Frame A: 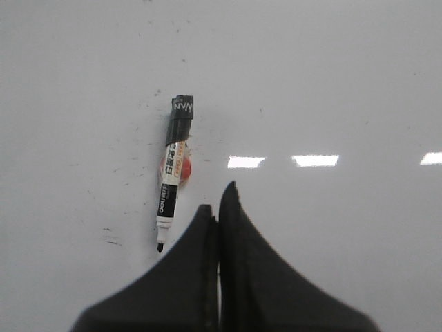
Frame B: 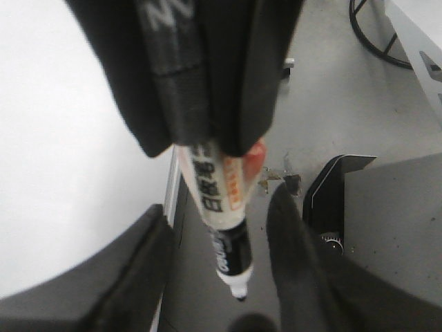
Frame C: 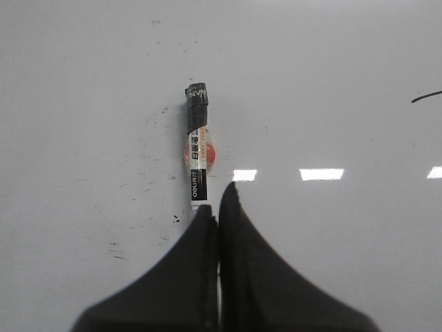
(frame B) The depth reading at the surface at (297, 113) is 1108 mm.
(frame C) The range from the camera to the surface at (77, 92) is 339 mm.
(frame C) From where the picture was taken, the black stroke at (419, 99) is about 347 mm away.
